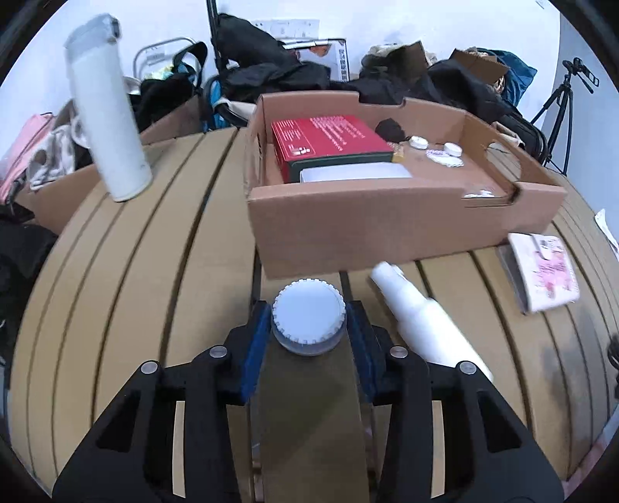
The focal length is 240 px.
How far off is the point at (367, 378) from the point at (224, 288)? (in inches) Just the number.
4.3
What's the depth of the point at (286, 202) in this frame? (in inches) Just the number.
4.1
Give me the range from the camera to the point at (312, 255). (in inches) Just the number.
5.4
